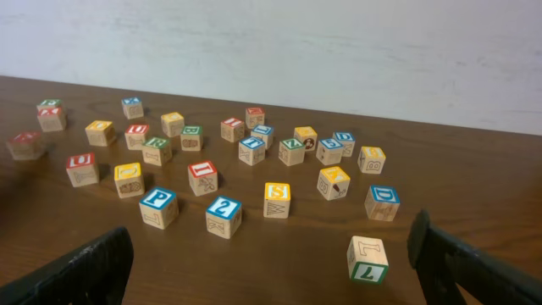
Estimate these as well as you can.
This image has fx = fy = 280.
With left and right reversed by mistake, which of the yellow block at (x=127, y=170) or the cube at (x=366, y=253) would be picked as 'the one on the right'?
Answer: The yellow block
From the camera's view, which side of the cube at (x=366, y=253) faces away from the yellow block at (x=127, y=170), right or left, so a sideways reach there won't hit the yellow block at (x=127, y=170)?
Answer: Right
